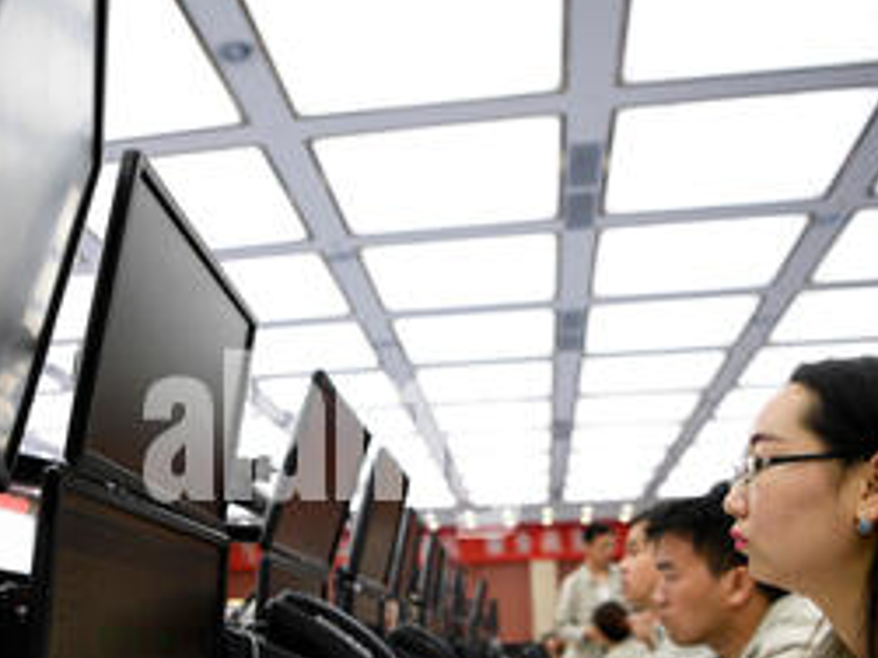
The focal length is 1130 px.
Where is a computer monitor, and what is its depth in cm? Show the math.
Pixel: (162, 358)
Opposite edges: (138, 152), (169, 502)
Span in the image = √((169 − 138)² + (502 − 152)²) = 351 px
Real span ≈ 35.6 cm
Depth = focal length × real span / span in the image = 1130 × 35.6 / 351 = 114.6 cm
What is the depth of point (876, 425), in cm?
107.2
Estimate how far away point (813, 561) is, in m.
1.110
